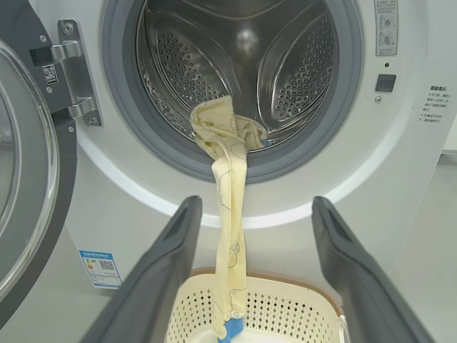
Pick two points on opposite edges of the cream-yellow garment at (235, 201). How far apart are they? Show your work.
Physical span ≈ 35.6 cm
Opposite edges: (224, 96), (246, 296)
Apparent span = √((246 − 224)² + (296 − 96)²) = 201 px
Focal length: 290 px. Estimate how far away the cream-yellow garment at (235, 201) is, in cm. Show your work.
Distance from the camera = focal length × physical span / apparent span = 290 × 35.6 / 201 = 51.4 cm
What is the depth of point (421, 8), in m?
0.303
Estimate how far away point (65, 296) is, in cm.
60.7
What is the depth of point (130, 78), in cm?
38.3
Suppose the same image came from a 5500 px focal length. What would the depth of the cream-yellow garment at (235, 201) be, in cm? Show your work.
Distance from the camera = focal length × physical span / apparent span = 5500 × 35.6 / 201 = 974.1 cm
